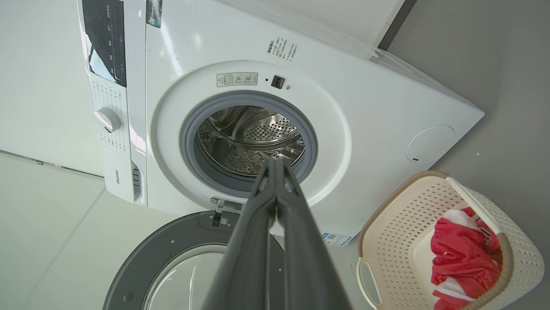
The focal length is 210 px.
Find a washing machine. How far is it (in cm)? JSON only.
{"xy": [228, 88], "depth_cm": 43.7}
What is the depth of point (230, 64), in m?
0.403
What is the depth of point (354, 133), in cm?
48.1
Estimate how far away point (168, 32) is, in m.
0.355
